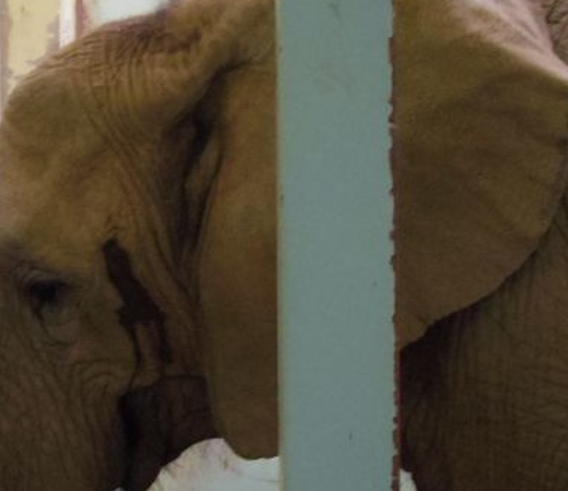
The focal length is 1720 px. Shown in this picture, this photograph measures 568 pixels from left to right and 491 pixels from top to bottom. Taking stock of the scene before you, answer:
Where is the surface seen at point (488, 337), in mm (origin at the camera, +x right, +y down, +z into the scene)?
(286, 129, 2420)

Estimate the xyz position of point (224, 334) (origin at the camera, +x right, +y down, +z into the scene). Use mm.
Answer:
(-87, 131, 2533)

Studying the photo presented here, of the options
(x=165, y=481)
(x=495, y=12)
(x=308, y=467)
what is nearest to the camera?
(x=308, y=467)

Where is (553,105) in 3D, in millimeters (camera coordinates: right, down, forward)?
(358, -185, 2306)

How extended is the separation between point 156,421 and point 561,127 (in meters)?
0.84

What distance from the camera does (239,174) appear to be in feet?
8.12

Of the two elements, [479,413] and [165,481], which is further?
[165,481]

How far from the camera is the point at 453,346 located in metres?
2.45

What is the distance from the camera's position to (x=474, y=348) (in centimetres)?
243

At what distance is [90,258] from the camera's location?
2.60 metres

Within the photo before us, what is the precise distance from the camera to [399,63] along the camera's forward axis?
2342 mm

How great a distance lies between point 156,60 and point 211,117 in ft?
0.44

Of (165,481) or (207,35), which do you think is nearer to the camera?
(207,35)

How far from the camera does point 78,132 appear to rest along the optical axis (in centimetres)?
262

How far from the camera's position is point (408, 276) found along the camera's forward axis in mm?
2386

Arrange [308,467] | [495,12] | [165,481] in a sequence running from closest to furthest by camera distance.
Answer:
1. [308,467]
2. [495,12]
3. [165,481]

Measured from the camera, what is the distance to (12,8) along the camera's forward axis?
178 inches

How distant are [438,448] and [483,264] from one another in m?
0.31

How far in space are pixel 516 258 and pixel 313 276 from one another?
1.04m

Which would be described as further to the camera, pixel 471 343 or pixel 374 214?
pixel 471 343

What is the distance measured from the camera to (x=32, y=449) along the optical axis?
2.69 m

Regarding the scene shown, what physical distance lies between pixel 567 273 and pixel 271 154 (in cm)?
45

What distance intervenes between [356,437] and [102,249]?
1.28 meters
